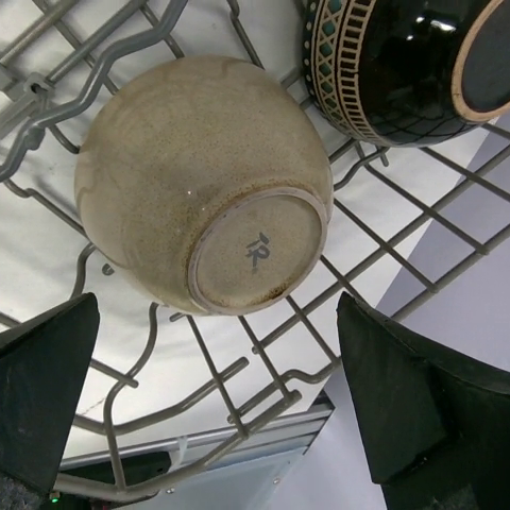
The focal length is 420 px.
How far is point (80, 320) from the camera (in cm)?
13.4
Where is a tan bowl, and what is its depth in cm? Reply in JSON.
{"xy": [204, 181], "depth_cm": 14.0}
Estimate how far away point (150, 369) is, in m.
0.303
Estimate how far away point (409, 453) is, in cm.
8.9
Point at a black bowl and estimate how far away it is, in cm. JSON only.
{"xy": [403, 71], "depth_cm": 16.0}
